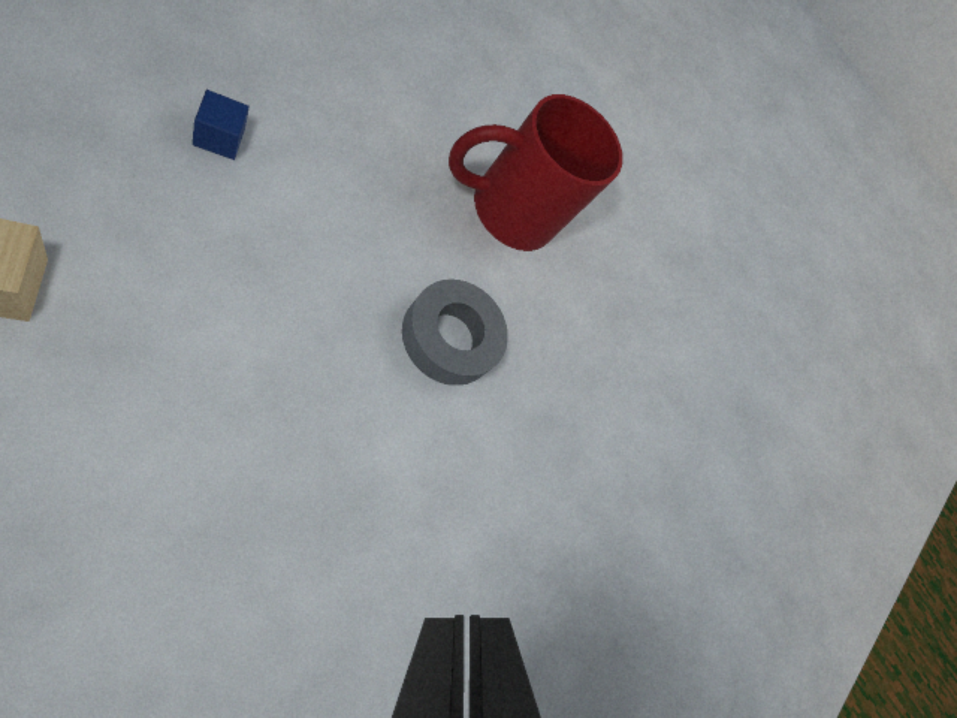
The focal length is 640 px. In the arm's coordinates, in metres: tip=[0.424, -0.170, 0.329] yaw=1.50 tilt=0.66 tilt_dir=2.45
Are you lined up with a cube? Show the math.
Cube: pixel (220, 124)
Spot straight below the gripper: (265, 634)
Error right in the image ≈ -0.062 m
Error up in the image ≈ 0.267 m
Image right, in the arm's axes = (cos(yaw), sin(yaw)) = (cos(1.50), sin(1.50)) = (0.071, 0.997)
Image up, in the arm's axes = (-sin(yaw), cos(yaw)) = (-0.997, 0.071)
Move = error right · image right + error up · image up = -0.062 · (0.071, 0.997) + 0.267 · (-0.997, 0.071) = (-0.271, -0.043) m
Target = tip + move = (0.424, -0.170) + (-0.271, -0.043) = (0.153, -0.213) m
Distance to move = √((-0.271)² + (-0.043)²) = 0.274 m
Lined up (within 0.02 m)? 0.274 ≥ 0.02, so no
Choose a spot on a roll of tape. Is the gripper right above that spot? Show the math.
Roll of tape: pixel (467, 311)
Spot straight below the gripper: (265, 634)
Error right in the image ≈ 0.099 m
Error up in the image ≈ 0.189 m
Image right, in the arm's axes = (cos(yaw), sin(yaw)) = (cos(1.50), sin(1.50)) = (0.071, 0.997)
Image up, in the arm's axes = (-sin(yaw), cos(yaw)) = (-0.997, 0.071)
Move = error right · image right + error up · image up = 0.099 · (0.071, 0.997) + 0.189 · (-0.997, 0.071) = (-0.181, 0.112) m
Target = tip + move = (0.424, -0.170) + (-0.181, 0.112) = (0.243, -0.058) m
Distance to move = √((-0.181)² + 0.112²) = 0.213 m
Lined up (within 0.02 m)? 0.213 ≥ 0.02, so no
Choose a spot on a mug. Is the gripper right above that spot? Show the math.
Mug: pixel (531, 180)
Spot straight below the gripper: (265, 634)
Error right in the image ≈ 0.120 m
Error up in the image ≈ 0.263 m
Image right, in the arm's axes = (cos(yaw), sin(yaw)) = (cos(1.50), sin(1.50)) = (0.071, 0.997)
Image up, in the arm's axes = (-sin(yaw), cos(yaw)) = (-0.997, 0.071)
Move = error right · image right + error up · image up = 0.120 · (0.071, 0.997) + 0.263 · (-0.997, 0.071) = (-0.254, 0.138) m
Target = tip + move = (0.424, -0.170) + (-0.254, 0.138) = (0.170, -0.032) m
Distance to move = √((-0.254)² + 0.138²) = 0.289 m
Lined up (within 0.02 m)? 0.289 ≥ 0.02, so no
